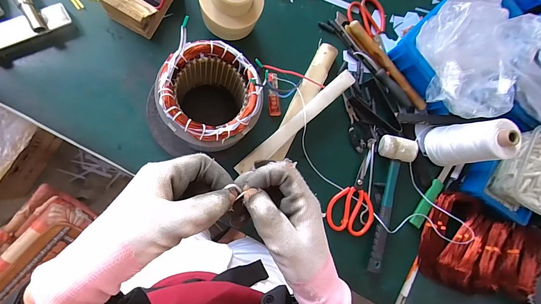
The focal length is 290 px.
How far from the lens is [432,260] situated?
621mm

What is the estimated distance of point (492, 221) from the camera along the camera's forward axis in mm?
611

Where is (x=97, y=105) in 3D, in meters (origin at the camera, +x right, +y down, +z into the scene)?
(-0.317, -0.086, 0.540)

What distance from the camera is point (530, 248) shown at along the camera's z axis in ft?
2.169

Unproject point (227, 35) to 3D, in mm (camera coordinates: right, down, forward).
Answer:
(-78, -210, 529)

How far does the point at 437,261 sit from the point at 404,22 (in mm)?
527

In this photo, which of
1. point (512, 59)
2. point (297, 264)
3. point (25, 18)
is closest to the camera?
point (297, 264)

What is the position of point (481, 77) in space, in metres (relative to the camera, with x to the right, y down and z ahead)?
(0.427, -0.150, 0.594)

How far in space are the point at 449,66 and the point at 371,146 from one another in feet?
0.676

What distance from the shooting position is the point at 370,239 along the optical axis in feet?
1.999

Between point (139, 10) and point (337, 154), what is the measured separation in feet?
1.543

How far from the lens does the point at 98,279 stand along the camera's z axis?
19.5cm

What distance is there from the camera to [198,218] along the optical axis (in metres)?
0.222

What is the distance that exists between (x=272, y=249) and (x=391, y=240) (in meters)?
0.463

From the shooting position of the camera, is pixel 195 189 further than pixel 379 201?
No

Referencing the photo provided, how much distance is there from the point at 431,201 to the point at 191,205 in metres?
0.586

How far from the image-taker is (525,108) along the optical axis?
59.1 cm

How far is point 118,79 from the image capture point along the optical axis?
0.549 metres

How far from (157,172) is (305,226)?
0.130 m

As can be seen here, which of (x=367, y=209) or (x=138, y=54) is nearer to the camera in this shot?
(x=138, y=54)

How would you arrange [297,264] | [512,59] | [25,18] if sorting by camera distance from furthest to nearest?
[512,59], [25,18], [297,264]

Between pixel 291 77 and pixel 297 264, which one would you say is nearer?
pixel 297 264

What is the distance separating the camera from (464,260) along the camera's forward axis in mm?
605
